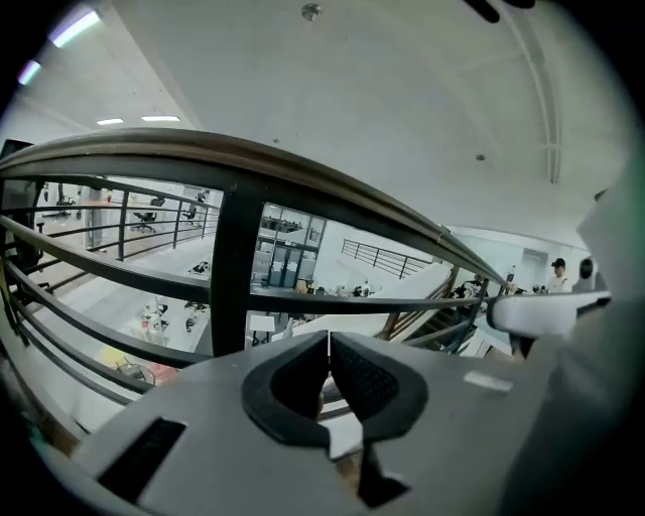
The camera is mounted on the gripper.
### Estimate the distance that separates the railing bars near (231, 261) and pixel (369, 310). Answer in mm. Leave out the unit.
298

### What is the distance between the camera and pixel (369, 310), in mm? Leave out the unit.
334

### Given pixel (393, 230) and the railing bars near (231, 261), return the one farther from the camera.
pixel (393, 230)

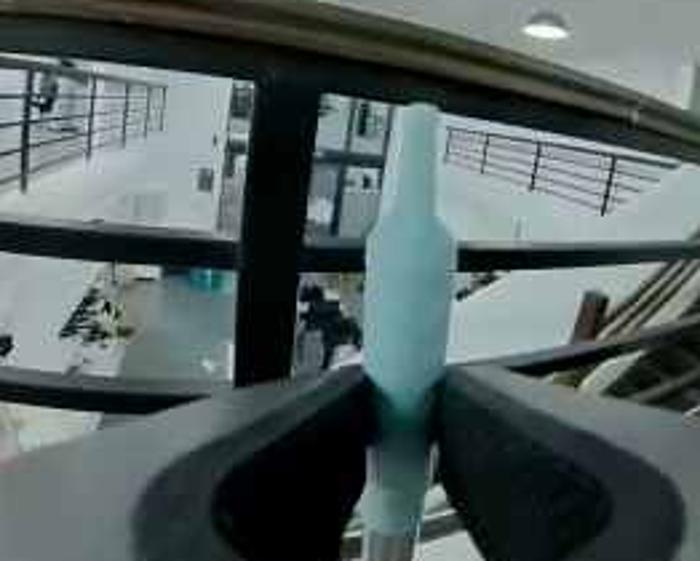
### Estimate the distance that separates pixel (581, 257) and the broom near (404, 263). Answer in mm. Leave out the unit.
519

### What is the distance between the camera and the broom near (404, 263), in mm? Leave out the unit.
105

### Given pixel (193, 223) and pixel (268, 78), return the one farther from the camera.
pixel (193, 223)

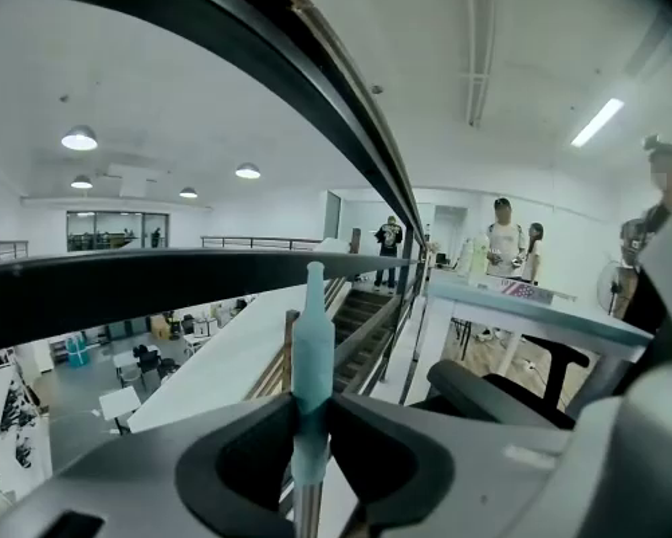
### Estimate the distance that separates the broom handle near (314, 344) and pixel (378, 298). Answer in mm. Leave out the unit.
4091

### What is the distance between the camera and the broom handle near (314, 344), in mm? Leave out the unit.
98

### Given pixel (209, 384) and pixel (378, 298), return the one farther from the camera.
pixel (378, 298)

